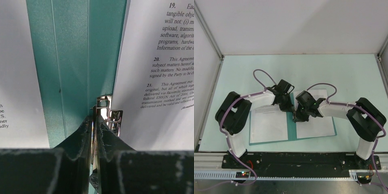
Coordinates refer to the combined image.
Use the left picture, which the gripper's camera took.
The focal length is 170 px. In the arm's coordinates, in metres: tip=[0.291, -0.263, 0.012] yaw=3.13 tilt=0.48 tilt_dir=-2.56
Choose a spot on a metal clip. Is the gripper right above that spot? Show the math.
Metal clip: at (106, 106)
Going straight down, the gripper lands at: (93, 119)
Offset right in the picture ≈ 0.012 m
Offset up in the picture ≈ 0.011 m
Picture right, in the arm's axes = (cos(yaw), sin(yaw)) = (cos(3.13), sin(3.13)) = (-1.000, 0.012)
Picture up, in the arm's axes = (-sin(yaw), cos(yaw)) = (-0.012, -1.000)
Move = offset right * picture right + offset up * picture up = 0.012 * (-1.000, 0.012) + 0.011 * (-0.012, -1.000) = (-0.012, -0.011) m
New position = tip + move = (0.291, -0.263) + (-0.012, -0.011) = (0.279, -0.274) m
Distance to move = sqrt((-0.012)^2 + (-0.011)^2) = 0.016 m
Lined up (within 0.02 m)? 0.016 < 0.02, so yes
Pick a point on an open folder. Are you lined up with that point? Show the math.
Open folder: at (72, 60)
Going straight down, the gripper lands at: (93, 119)
Offset right in the picture ≈ -0.014 m
Offset up in the picture ≈ 0.056 m
Picture right, in the arm's axes = (cos(yaw), sin(yaw)) = (cos(3.13), sin(3.13)) = (-1.000, 0.012)
Picture up, in the arm's axes = (-sin(yaw), cos(yaw)) = (-0.012, -1.000)
Move = offset right * picture right + offset up * picture up = -0.014 * (-1.000, 0.012) + 0.056 * (-0.012, -1.000) = (0.013, -0.056) m
New position = tip + move = (0.291, -0.263) + (0.013, -0.056) = (0.304, -0.319) m
Distance to move = sqrt(0.013^2 + (-0.056)^2) = 0.057 m
Lined up (within 0.02 m)? 0.057 >= 0.02, so no
